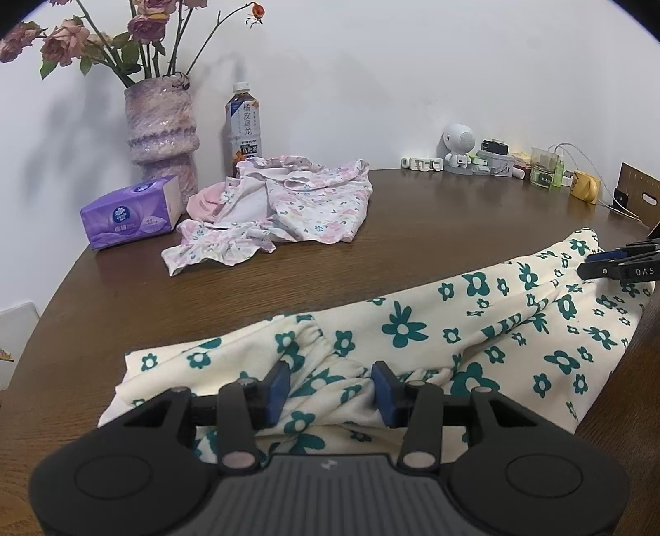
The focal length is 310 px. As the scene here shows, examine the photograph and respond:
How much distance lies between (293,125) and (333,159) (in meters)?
0.121

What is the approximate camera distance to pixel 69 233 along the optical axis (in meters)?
0.493

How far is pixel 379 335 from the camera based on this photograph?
0.185 metres

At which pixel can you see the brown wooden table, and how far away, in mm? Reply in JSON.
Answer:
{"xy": [412, 230], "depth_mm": 358}

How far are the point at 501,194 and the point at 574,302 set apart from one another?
41.7 cm

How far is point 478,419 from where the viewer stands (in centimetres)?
7.3

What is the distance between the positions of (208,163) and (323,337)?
540 mm

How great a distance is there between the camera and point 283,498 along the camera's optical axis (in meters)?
0.048

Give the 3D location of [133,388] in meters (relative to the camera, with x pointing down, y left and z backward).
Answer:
(0.050, 0.110, -0.140)

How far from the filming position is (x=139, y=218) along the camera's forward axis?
34.0cm

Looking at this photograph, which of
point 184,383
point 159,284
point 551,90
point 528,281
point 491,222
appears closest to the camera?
point 184,383

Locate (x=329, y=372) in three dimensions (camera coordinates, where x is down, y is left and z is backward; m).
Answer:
(0.039, 0.000, -0.160)

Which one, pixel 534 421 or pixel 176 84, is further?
pixel 176 84

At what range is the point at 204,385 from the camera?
0.483ft

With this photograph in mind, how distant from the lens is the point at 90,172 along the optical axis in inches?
17.86

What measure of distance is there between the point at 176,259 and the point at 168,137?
0.883 ft

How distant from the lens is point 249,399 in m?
0.092

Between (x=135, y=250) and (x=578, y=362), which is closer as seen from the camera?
(x=578, y=362)
